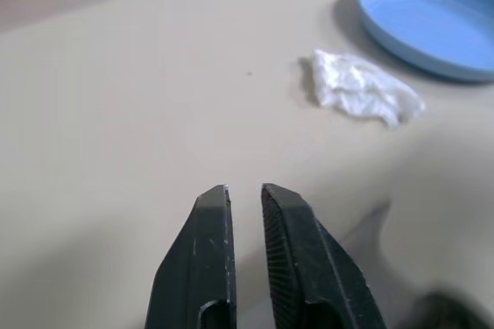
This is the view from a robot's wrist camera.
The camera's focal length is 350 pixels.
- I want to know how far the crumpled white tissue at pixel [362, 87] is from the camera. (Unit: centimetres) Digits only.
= 29.0
